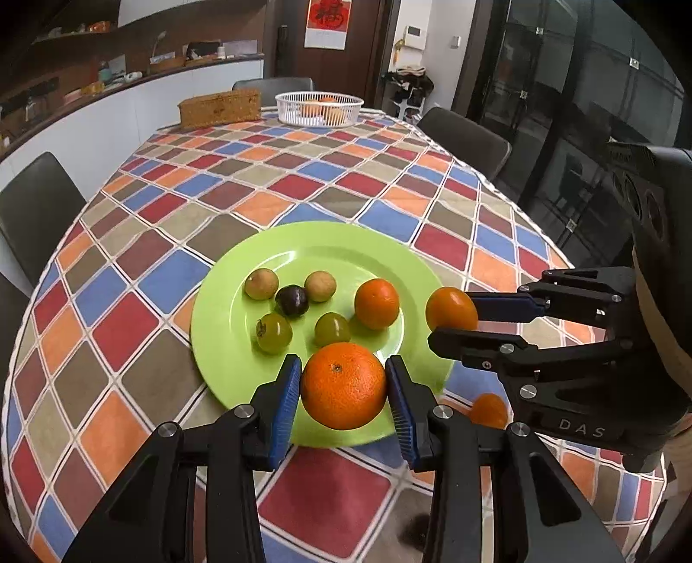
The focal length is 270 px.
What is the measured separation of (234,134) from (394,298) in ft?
2.04

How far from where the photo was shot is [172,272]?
0.787ft

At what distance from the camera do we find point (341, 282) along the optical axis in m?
0.25

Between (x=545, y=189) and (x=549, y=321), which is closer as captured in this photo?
(x=549, y=321)

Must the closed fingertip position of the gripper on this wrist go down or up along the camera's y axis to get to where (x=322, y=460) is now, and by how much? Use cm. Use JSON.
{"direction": "down", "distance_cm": 7.5}

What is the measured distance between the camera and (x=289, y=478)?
14.1cm

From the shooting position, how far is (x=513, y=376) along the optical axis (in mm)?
93

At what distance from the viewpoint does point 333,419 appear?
0.332 ft

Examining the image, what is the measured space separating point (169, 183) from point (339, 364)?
45.5cm

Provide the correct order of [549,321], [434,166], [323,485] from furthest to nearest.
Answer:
[434,166], [549,321], [323,485]

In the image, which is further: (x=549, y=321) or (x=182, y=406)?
(x=549, y=321)

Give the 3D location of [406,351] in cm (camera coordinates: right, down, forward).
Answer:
(5.0, 4.5, 20.5)

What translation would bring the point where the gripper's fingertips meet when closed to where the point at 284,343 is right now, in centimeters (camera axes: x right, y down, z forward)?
(-4.2, 0.0, 5.5)

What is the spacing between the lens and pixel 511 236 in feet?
1.22

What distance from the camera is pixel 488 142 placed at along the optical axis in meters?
0.52

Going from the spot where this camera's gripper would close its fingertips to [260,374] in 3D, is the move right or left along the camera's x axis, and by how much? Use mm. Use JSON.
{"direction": "left", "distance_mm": 59}

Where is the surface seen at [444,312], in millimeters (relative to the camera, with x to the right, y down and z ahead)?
(56, 10, 141)

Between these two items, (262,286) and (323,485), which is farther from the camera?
(262,286)

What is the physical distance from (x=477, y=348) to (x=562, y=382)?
0.05 metres

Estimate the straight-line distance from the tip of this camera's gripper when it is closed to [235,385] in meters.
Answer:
0.08

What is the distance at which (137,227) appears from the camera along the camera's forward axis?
283 mm

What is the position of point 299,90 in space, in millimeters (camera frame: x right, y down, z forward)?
(-192, -881, 890)

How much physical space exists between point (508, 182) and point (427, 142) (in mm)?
1068

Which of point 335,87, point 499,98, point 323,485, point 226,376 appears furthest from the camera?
point 335,87

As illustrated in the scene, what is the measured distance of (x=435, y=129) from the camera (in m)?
0.67

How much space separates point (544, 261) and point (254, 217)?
445 mm

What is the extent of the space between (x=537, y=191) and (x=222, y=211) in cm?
150.3
